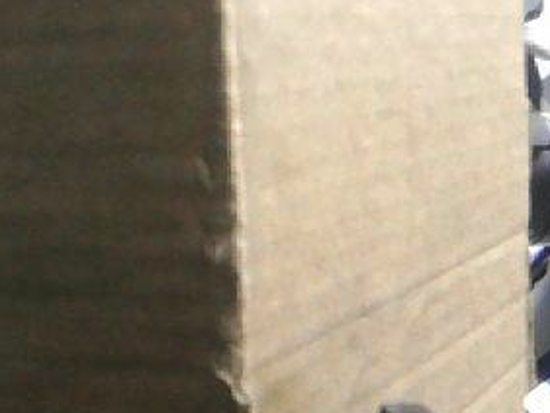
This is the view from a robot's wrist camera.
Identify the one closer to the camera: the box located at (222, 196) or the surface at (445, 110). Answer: The box located at (222, 196) is closest.
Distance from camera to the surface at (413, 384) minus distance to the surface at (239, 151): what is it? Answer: The surface at (413, 384) is farther by 5.4 cm.
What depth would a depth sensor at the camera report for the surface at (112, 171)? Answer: Maybe 10.2 cm.
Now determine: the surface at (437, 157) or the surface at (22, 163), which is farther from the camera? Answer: the surface at (437, 157)
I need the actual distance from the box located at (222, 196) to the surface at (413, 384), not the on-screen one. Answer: Best guess: 6.7 cm.
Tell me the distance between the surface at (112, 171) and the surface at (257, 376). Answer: About 2.7 cm apart.
